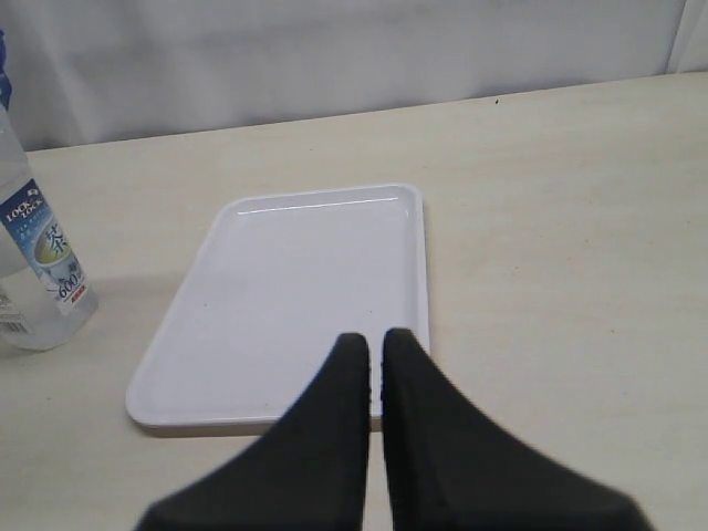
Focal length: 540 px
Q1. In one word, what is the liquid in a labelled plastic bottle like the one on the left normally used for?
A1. Drinking

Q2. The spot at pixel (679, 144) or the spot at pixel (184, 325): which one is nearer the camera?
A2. The spot at pixel (184, 325).

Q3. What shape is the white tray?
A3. Rectangular with rounded corners

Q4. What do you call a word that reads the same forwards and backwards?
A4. A word that reads the same both ways is called a palindrome.

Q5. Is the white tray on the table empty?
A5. Yes, the white tray is empty.

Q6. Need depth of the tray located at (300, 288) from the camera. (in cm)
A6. 43.4 centimetres.

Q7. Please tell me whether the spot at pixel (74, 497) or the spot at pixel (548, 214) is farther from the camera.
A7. The spot at pixel (548, 214).

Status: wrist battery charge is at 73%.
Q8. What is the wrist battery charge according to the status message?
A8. 73%

